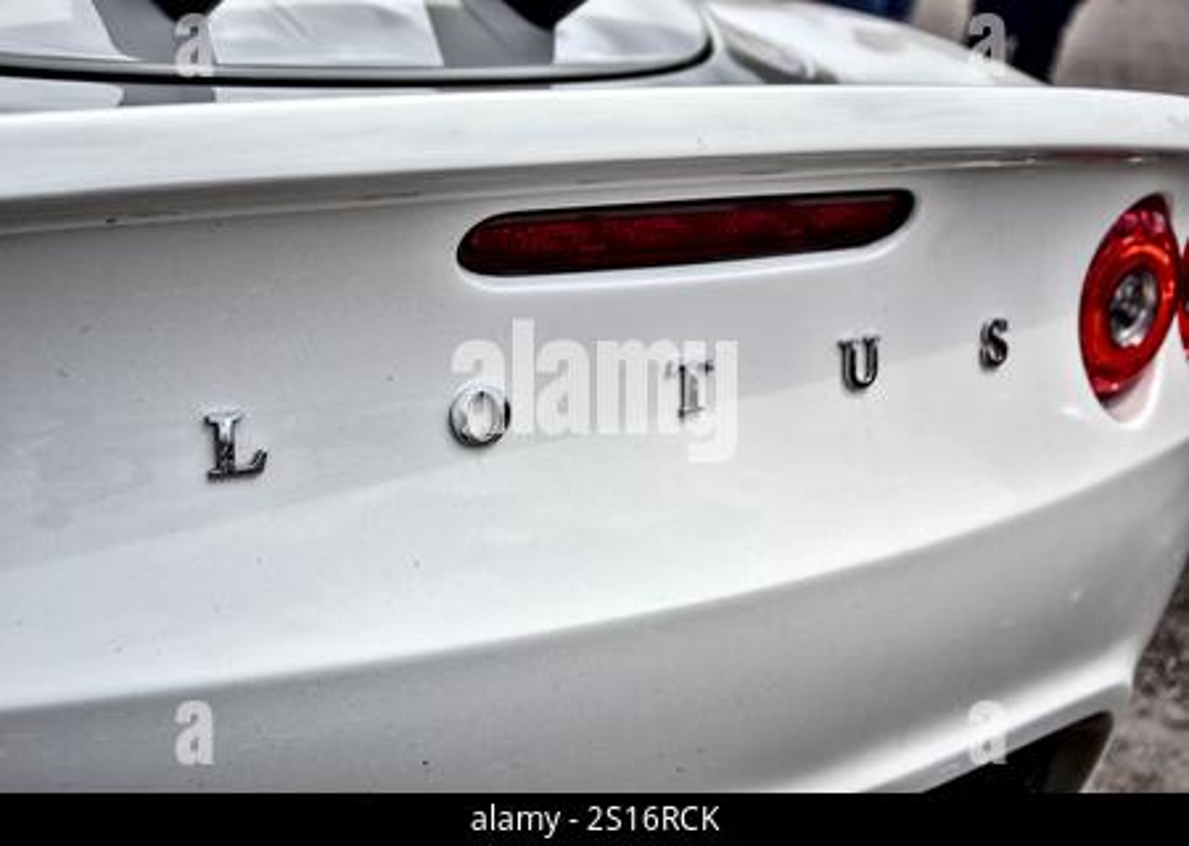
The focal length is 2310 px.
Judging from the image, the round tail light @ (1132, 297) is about 0.16 metres long.
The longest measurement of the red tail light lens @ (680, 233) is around 0.29 metres.
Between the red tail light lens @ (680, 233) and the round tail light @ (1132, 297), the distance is 0.45 metres.
